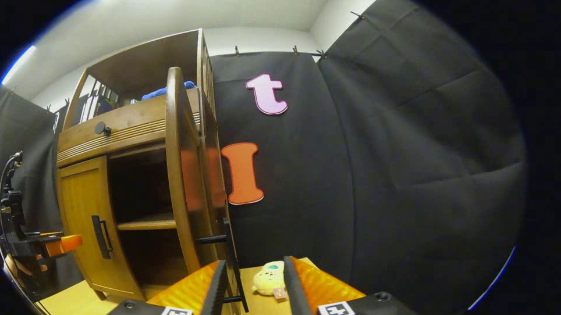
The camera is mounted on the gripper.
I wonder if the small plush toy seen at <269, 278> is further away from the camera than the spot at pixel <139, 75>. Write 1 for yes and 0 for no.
0
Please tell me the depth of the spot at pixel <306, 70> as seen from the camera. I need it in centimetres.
113.2 cm
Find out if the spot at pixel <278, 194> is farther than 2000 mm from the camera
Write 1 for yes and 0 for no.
0
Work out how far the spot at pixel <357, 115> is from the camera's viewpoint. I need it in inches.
37.3 in
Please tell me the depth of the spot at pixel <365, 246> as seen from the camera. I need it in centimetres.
80.7 cm
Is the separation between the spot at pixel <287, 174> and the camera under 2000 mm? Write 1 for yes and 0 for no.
1
